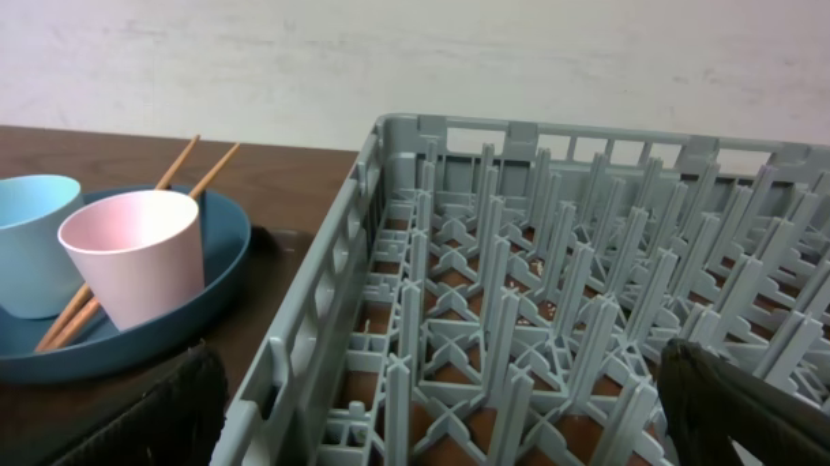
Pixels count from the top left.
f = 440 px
how far do the fingers have to go forward to get to the light blue cup at <41, 198>
0.217 metres.

Lateral shift needed to align the end effector with the pale pink cup at <128, 236>?
Left 0.211 metres.

Operator check: the dark blue plate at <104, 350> left or right of TCP?
Left.

left or right for the light blue cup at <41, 198>
Left.

